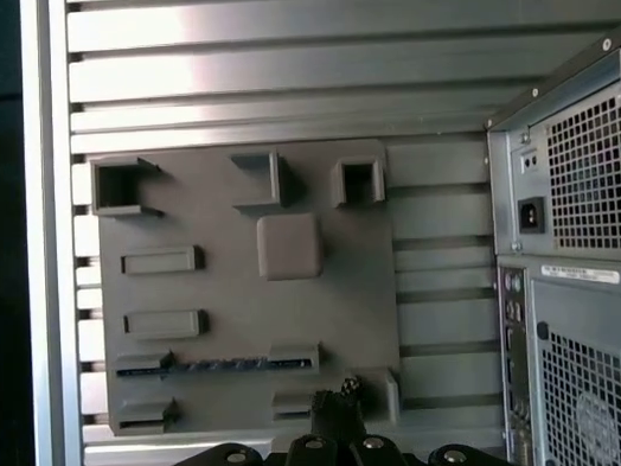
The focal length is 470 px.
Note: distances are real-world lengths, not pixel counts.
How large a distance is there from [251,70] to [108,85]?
0.11m

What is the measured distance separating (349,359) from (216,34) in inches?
10.42

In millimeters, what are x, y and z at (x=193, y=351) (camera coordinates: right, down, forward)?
(-86, 87, 345)

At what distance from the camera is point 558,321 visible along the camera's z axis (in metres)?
0.26

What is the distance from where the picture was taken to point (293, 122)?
35.4 cm

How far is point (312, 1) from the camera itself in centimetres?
35.7

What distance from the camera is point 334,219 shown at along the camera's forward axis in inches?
13.68

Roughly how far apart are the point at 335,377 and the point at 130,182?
0.21m

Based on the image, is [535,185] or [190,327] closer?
[535,185]

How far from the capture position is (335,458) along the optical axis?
107 mm

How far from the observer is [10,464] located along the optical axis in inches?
43.91

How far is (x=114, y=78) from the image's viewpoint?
1.167ft

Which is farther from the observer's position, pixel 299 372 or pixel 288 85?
pixel 288 85

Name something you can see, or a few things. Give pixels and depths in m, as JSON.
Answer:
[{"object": "gray parts tray", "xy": [225, 293], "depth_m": 0.345}, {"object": "square post", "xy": [289, 244], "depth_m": 0.208}]

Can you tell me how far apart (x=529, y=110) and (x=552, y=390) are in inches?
6.64

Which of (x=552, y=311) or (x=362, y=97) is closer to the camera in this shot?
(x=552, y=311)

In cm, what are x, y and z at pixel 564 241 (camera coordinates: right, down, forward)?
(15.0, 0.5, 27.7)

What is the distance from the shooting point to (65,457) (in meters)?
0.35
